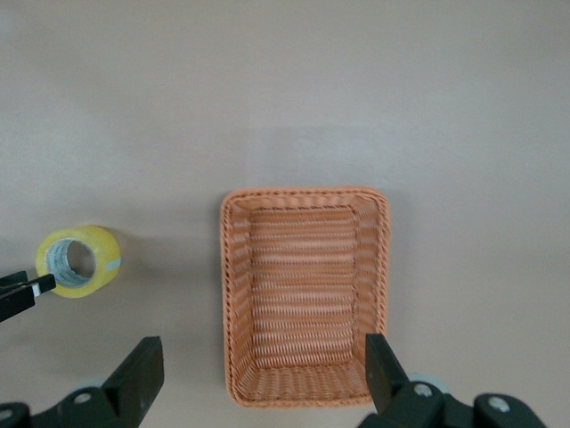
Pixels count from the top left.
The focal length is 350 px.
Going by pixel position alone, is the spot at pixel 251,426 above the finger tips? no
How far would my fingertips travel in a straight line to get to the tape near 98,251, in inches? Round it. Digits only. 18
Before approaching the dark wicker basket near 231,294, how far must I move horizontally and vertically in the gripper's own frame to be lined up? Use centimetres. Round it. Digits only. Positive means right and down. -7, 10
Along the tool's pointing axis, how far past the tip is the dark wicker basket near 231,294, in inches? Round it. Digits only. 13
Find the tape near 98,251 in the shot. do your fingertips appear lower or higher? lower
